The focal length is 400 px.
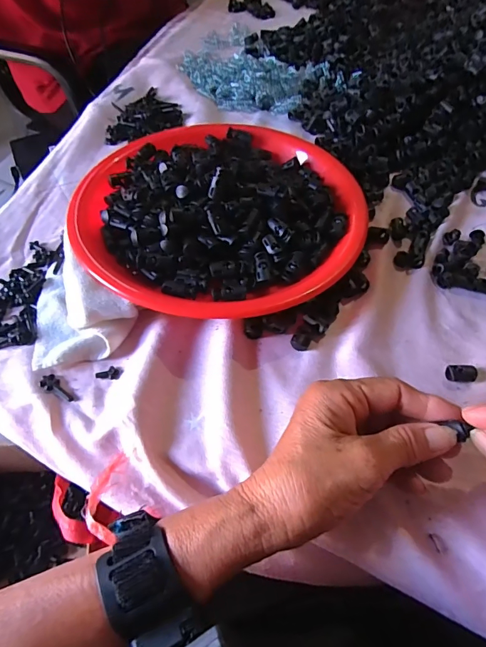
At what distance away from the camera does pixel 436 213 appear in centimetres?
38.8

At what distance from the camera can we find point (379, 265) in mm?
361

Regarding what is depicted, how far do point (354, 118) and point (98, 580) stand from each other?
1.514 ft

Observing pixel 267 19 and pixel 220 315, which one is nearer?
pixel 220 315

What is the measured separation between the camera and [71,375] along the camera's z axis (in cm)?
31.0

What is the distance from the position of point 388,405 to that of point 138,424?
164mm

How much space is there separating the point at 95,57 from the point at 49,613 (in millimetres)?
718

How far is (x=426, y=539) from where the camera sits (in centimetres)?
25.2

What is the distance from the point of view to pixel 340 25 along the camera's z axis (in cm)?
55.9

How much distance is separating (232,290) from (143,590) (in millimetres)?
204

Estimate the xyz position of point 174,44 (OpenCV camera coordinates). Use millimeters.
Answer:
(-94, -384, 555)

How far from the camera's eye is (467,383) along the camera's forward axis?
0.309 meters

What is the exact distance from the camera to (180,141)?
16.64 inches

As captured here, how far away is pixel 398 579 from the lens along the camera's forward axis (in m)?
0.250

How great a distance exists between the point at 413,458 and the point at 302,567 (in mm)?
112

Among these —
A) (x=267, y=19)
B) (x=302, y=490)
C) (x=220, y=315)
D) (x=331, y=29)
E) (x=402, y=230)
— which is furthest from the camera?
(x=267, y=19)

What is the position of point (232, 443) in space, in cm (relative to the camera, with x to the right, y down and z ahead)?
(-0.7, 8.2, 27.5)

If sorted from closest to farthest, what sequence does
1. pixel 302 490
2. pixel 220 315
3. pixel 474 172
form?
pixel 302 490
pixel 220 315
pixel 474 172

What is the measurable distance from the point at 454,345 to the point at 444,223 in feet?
0.433

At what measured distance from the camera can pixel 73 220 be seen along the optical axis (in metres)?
0.352

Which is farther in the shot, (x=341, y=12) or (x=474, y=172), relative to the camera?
(x=341, y=12)

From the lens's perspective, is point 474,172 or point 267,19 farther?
point 267,19

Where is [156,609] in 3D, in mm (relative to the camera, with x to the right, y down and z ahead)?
(-41, 138, 195)
